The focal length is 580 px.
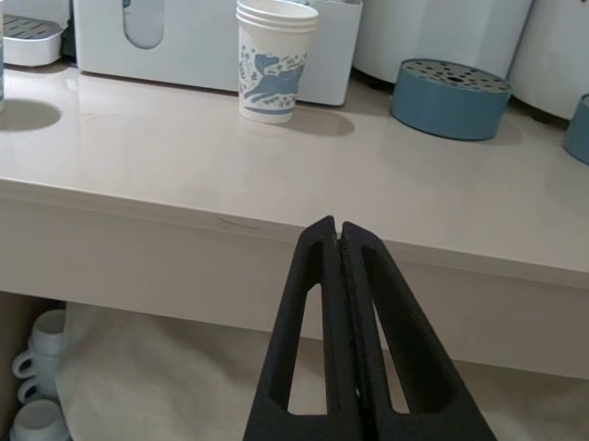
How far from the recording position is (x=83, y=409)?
66.4 cm

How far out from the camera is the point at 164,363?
2.243ft

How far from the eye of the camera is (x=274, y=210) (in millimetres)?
410

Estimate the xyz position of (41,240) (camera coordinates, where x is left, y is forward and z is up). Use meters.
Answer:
(0.183, 0.418, -0.015)

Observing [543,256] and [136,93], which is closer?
[543,256]

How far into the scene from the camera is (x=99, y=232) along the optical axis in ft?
1.34

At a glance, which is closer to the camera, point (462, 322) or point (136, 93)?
point (462, 322)

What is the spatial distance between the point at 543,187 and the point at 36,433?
637mm

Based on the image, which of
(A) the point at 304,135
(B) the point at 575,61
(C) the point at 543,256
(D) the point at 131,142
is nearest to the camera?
(C) the point at 543,256

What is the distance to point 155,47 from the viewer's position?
0.59 m

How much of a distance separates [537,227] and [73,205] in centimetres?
34.4

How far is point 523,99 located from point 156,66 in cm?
42.7

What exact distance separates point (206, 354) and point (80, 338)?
0.16 meters

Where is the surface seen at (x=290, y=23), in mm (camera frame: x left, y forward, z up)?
(3, 506, 167)

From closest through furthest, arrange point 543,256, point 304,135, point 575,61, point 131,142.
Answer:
point 543,256
point 131,142
point 304,135
point 575,61

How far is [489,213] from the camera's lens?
459 mm

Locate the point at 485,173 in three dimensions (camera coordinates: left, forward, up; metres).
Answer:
(-0.173, 0.530, 0.042)

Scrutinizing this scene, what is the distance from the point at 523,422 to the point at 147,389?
1.447 feet

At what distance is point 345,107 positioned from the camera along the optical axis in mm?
633

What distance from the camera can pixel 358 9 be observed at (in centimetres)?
57.4

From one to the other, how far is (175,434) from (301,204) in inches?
15.09

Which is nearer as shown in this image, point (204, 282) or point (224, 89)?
point (204, 282)

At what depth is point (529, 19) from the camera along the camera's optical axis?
26.89 inches
